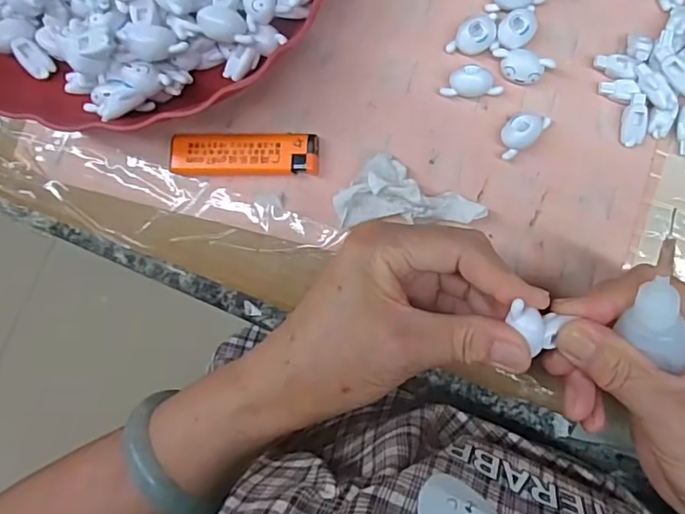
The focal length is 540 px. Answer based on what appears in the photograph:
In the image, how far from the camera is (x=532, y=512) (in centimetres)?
21.1

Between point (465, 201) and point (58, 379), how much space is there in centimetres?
114.2

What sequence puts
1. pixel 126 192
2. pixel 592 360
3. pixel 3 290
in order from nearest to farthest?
1. pixel 592 360
2. pixel 126 192
3. pixel 3 290

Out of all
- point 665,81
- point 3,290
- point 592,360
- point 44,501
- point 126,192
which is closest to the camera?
point 592,360

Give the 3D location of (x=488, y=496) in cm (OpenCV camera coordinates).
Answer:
(5.7, 9.0, 21.3)

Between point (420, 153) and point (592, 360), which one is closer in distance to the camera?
point (592, 360)

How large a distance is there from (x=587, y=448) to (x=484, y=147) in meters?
0.176

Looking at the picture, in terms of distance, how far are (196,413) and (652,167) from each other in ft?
0.864

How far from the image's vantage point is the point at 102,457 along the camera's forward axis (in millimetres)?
278

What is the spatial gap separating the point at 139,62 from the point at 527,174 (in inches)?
8.44

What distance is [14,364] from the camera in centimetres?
119.0

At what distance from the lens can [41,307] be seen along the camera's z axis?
3.846 ft

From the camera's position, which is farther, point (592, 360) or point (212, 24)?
point (212, 24)

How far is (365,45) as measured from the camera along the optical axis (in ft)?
1.002

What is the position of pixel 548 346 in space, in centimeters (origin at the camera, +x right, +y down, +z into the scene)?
(8.8, 3.8, 22.3)

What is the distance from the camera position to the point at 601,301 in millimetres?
220

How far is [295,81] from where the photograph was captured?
1.028 ft

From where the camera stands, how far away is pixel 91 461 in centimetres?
28.3

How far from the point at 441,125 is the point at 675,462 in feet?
0.640

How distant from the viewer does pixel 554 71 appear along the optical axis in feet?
0.928

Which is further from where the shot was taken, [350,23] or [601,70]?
[350,23]

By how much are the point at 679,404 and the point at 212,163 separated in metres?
0.254

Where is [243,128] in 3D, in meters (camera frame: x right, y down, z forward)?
(-0.055, -0.076, 0.317)
